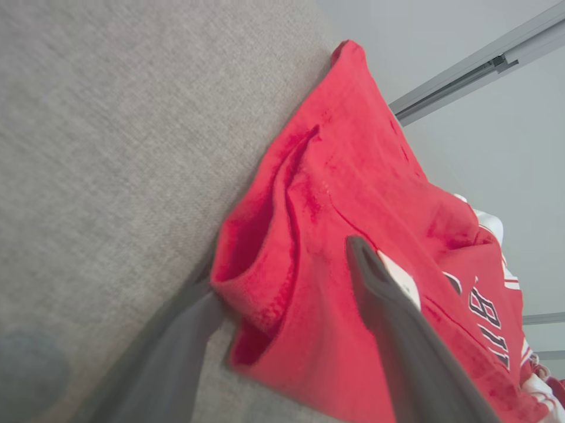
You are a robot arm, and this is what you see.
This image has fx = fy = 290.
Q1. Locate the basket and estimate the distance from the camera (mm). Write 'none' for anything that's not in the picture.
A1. none

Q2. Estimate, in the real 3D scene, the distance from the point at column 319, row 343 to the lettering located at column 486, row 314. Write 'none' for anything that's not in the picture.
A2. 214 millimeters

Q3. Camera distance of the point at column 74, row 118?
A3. 76 millimeters

